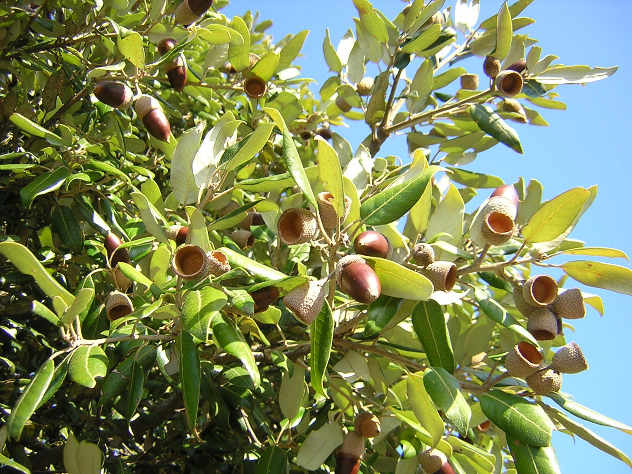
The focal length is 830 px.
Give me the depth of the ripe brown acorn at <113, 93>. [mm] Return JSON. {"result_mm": 415}
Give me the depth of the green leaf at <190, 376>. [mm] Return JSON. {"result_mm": 312}
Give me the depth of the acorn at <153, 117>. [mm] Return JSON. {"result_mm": 421}
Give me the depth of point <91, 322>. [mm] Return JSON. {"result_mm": 363}
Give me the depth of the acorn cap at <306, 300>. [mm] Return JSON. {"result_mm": 310}
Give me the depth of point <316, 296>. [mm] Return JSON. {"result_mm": 313}
